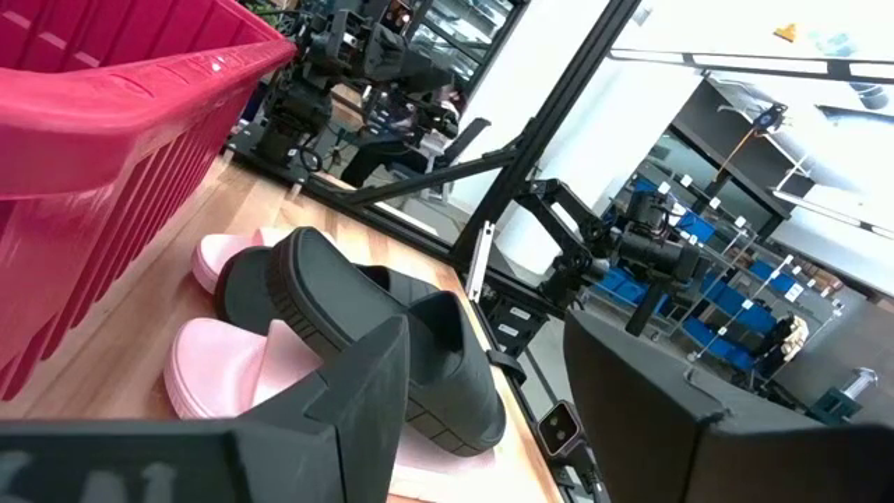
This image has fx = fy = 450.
Q1. Across and up/down, how far is the light pink slide at (231, 368) from where the TCP is pointing?
A1. 0.156 m to the left and 0.116 m down, roughly.

Q2. Report the depth value at the light pink slide at (231, 368).
A2. Estimated at 0.298 m.

